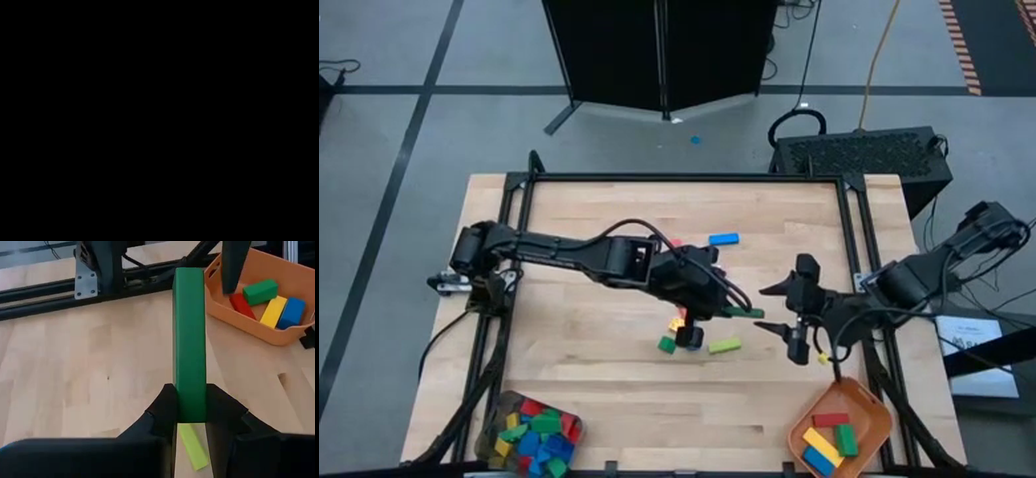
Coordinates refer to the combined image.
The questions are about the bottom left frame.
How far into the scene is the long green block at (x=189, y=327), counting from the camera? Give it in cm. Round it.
Approximately 10 centimeters.
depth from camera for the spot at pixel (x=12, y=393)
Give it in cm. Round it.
Approximately 39 centimeters.
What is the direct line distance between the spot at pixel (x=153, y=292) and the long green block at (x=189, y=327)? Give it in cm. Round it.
Approximately 41 centimeters.
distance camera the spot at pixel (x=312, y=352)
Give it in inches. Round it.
Approximately 15 inches.
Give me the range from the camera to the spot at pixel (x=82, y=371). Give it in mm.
Approximately 402 millimeters.
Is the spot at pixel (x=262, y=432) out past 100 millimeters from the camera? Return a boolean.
False
